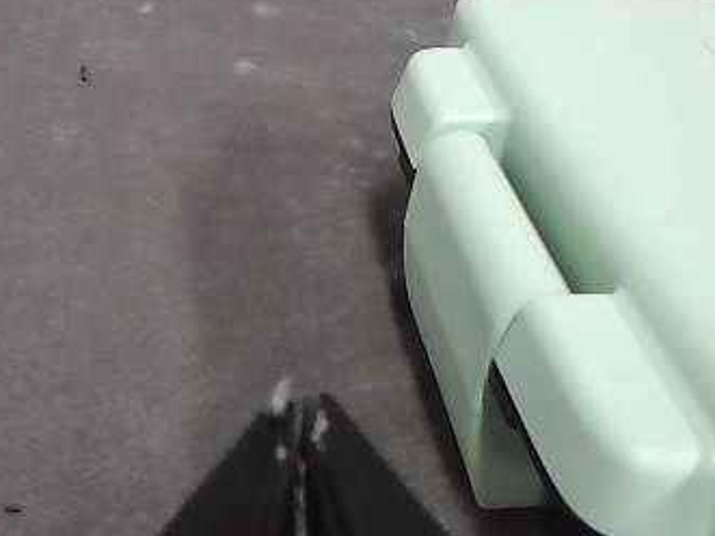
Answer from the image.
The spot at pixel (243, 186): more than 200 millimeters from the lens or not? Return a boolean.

true

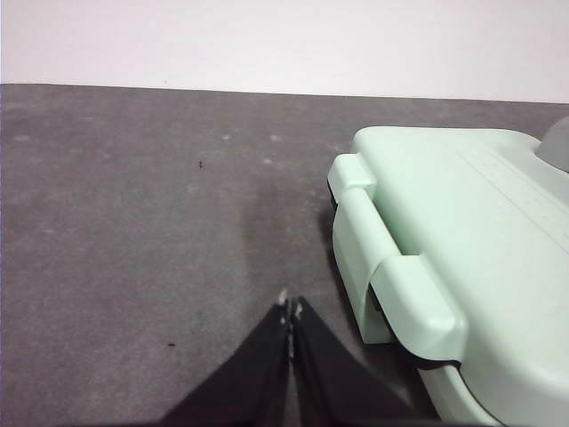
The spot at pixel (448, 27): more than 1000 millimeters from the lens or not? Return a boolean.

false

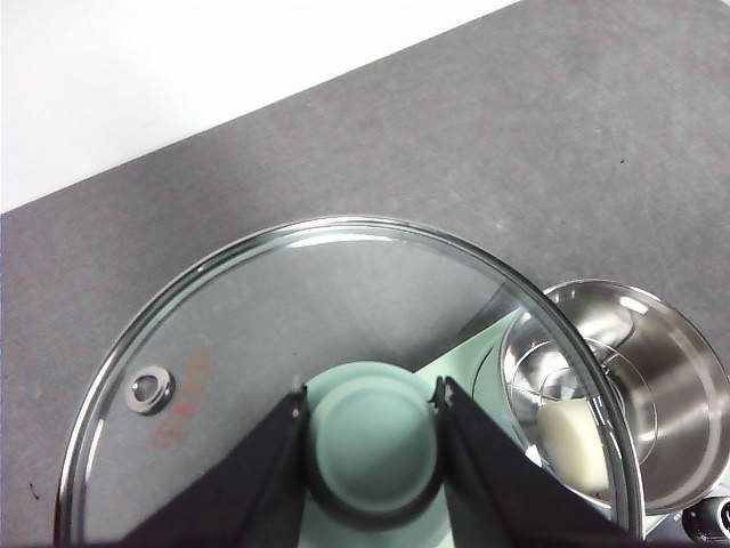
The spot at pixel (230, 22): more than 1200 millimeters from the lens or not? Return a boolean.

false

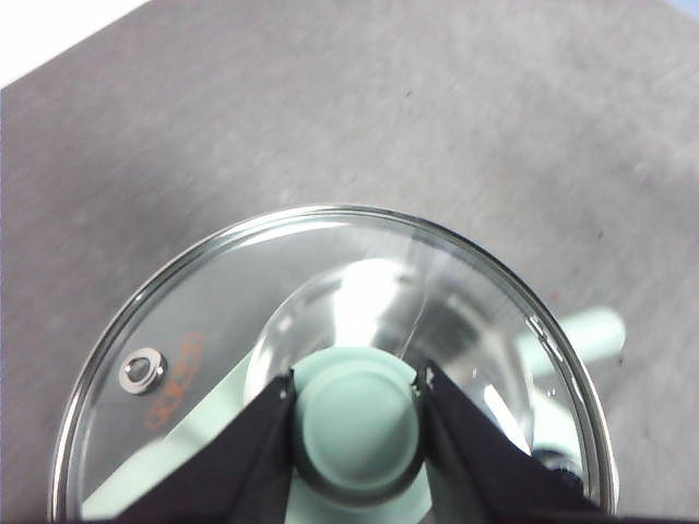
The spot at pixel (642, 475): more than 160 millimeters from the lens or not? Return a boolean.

true

